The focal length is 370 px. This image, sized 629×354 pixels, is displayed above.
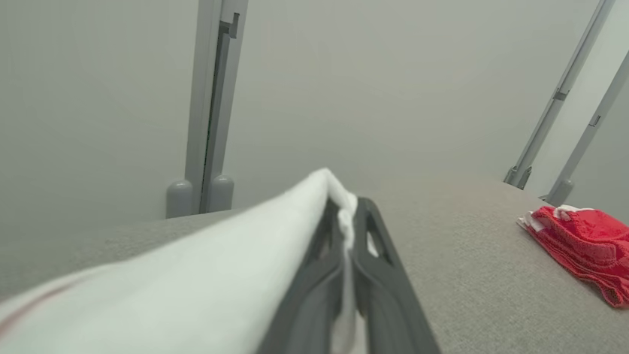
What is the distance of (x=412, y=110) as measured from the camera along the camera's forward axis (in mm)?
799

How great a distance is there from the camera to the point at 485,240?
371mm

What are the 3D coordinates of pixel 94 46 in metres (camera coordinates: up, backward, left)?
(0.153, -0.458, 0.257)

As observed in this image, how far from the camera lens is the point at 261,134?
644 mm

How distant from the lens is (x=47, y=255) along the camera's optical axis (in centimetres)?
26.4

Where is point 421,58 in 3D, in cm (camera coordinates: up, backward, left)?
(24.4, -74.2, -22.0)

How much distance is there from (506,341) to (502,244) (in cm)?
14.3

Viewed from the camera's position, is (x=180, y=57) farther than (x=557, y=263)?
Yes

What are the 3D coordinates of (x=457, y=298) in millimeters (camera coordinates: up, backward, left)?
(-97, -280, -113)

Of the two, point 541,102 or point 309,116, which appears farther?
point 541,102

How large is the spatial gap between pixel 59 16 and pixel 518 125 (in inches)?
42.15

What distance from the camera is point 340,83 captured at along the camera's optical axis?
2.212ft

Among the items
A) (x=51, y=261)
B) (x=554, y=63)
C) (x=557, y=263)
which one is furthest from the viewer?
(x=554, y=63)

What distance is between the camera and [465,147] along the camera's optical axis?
0.964 metres

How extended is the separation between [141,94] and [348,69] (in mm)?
338

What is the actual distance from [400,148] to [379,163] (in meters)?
0.063

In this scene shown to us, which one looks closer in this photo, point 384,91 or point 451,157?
point 384,91

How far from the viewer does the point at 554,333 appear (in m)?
0.266

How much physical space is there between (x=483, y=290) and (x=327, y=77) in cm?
46.4

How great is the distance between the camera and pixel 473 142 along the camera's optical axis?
975 mm

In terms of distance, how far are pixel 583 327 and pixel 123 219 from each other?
591 mm

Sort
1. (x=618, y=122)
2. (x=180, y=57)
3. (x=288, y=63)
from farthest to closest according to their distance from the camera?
1. (x=618, y=122)
2. (x=288, y=63)
3. (x=180, y=57)

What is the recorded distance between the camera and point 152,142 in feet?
1.797
